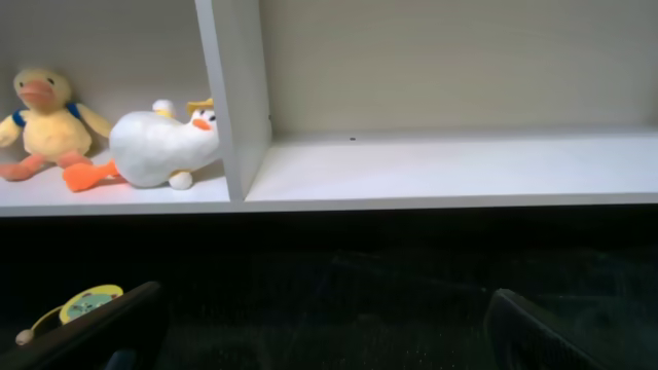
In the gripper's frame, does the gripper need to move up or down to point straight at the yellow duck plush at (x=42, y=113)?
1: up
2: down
2
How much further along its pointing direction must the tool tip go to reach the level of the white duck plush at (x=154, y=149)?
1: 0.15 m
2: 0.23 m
2
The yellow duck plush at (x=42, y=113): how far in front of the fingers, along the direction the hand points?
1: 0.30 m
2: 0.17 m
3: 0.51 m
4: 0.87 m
1
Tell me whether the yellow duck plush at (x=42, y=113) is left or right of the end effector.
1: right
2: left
2
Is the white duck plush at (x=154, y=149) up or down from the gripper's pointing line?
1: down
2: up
1
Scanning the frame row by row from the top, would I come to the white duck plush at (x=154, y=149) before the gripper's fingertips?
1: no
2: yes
2
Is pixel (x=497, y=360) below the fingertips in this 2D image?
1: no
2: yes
2
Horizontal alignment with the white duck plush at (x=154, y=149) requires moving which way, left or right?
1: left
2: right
1
